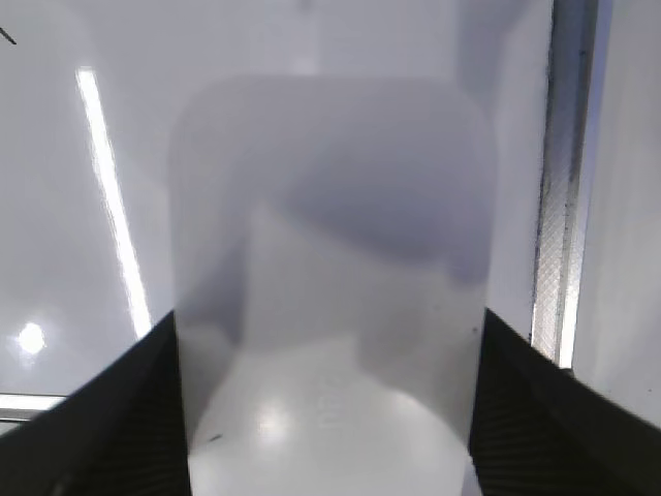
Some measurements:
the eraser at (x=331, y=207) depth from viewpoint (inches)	4.0
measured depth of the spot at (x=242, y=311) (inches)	4.1
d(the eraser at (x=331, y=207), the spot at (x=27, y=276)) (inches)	8.6
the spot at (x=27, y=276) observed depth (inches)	10.1
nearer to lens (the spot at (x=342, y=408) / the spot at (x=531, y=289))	spot at (x=342, y=408)
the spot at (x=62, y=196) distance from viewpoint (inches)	9.3
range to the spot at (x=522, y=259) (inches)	8.5
